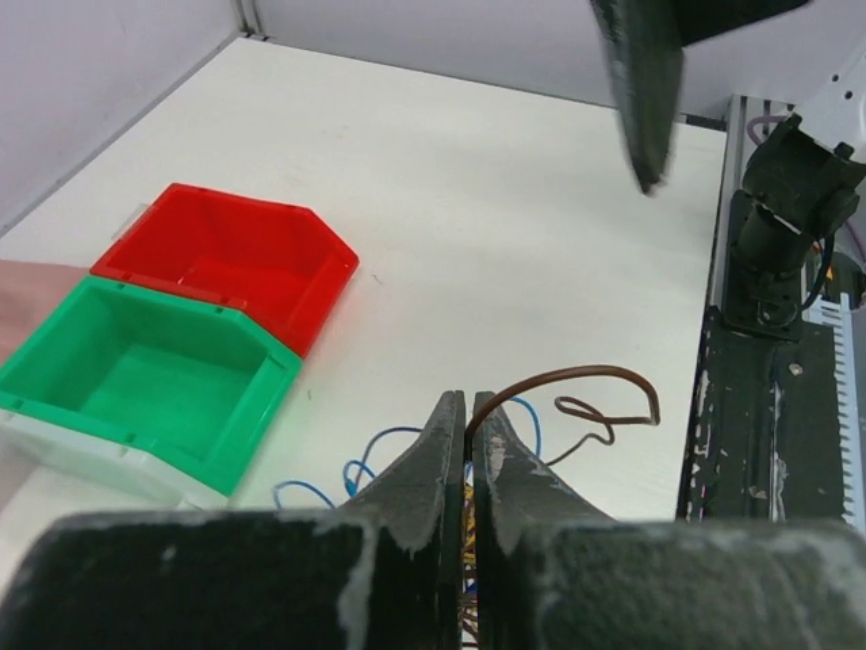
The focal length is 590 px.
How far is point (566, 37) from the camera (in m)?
0.785
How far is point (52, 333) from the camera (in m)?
0.435
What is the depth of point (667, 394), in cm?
49.7
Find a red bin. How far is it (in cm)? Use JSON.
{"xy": [242, 253], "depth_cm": 57.2}
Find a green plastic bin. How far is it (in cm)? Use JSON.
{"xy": [146, 369], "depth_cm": 50.3}
